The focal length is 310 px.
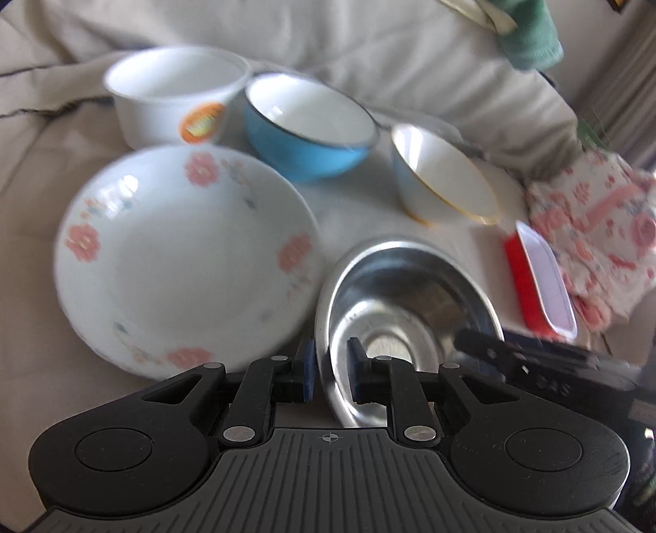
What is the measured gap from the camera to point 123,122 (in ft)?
0.678

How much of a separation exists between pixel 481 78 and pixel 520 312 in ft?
1.496

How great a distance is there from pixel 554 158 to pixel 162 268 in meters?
0.858

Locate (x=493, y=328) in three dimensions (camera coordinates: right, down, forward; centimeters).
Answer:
(11.7, 4.0, 19.3)

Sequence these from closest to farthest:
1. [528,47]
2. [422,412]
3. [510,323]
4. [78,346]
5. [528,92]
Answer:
[422,412], [78,346], [510,323], [528,47], [528,92]

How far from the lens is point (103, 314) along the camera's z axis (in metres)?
0.151

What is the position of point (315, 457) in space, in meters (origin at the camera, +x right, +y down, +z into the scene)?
(-0.003, 0.037, 0.053)

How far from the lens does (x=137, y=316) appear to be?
0.561 ft

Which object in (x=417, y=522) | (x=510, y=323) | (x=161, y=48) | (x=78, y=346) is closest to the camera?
(x=417, y=522)

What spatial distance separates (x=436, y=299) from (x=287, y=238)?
120 millimetres

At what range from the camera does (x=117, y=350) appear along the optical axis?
13.5cm

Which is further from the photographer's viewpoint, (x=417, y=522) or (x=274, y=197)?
(x=274, y=197)

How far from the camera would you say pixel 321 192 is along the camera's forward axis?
11.91 inches

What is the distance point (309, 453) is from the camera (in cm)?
5.5

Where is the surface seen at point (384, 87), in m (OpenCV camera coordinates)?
(0.100, -0.330, 0.476)

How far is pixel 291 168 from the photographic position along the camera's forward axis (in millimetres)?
266

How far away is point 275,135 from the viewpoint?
232 mm

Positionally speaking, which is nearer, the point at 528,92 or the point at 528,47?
the point at 528,47

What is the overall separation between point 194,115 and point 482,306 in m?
0.274

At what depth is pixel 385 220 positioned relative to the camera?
31.5 centimetres

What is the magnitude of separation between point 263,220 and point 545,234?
533 millimetres

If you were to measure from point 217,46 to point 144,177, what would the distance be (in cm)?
30.6
